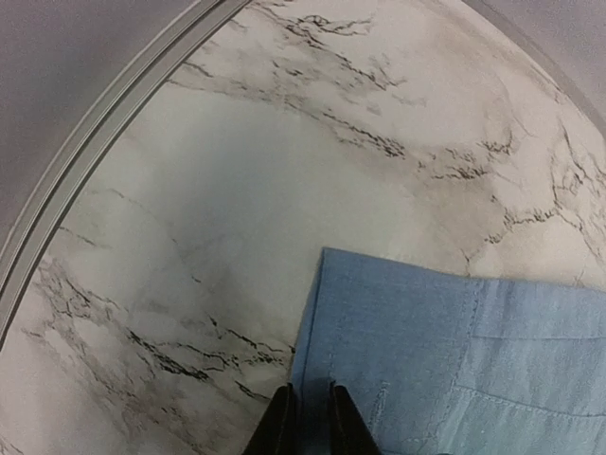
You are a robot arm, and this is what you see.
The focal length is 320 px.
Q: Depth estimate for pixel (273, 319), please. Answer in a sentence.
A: The camera is 0.099 m from pixel (273, 319).
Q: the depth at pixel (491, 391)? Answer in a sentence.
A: It's 0.097 m away.
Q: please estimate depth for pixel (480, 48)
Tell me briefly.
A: 0.118 m or so.
